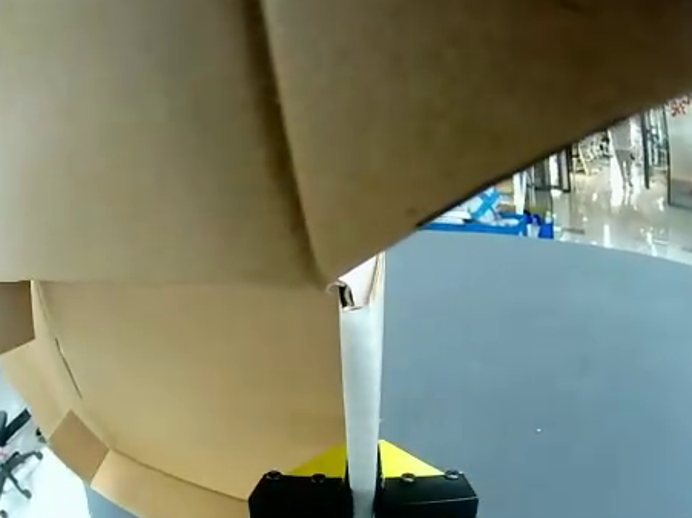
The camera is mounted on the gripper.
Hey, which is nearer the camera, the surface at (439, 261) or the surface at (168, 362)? surface at (168, 362)
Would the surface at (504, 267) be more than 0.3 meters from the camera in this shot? yes
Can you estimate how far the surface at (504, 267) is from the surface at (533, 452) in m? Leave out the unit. 0.310
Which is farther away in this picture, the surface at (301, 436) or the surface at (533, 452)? surface at (533, 452)
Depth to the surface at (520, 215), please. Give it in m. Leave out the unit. 2.268
